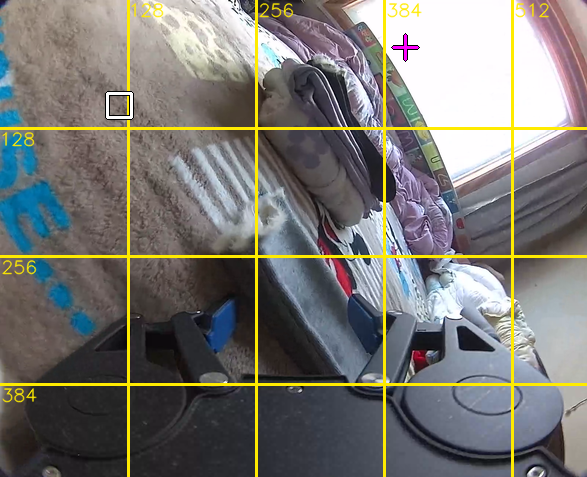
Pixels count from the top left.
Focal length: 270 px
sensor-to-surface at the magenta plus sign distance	1.33 m
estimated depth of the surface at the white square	0.12 m
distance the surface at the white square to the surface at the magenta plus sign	1.84 m
